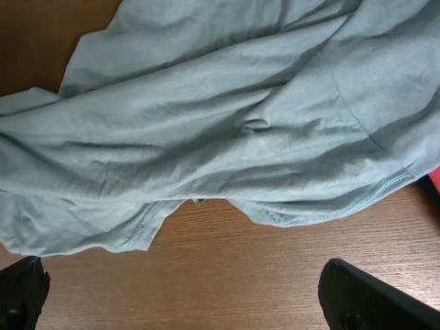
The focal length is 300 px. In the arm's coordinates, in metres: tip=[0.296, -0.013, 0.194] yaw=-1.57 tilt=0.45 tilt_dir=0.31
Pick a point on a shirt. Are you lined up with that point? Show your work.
Shirt: at (212, 128)
Going straight down, the gripper lands at: (213, 198)
Offset right in the picture ≈ -0.001 m
Offset up in the picture ≈ 0.069 m
Picture right, in the arm's axes = (cos(yaw), sin(yaw)) = (cos(-1.57), sin(-1.57)) = (0.001, -1.000)
Picture up, in the arm's axes = (-sin(yaw), cos(yaw)) = (1.000, 0.001)
Move = offset right · picture right + offset up · picture up = -0.001 · (0.001, -1.000) + 0.069 · (1.000, 0.001) = (0.069, 0.001) m
New position = tip + move = (0.296, -0.013) + (0.069, 0.001) = (0.365, -0.012) m
Length of the move = √(0.069² + 0.001²) = 0.069 m
Lined up (within 0.02 m)? 0.069 ≥ 0.02, so no
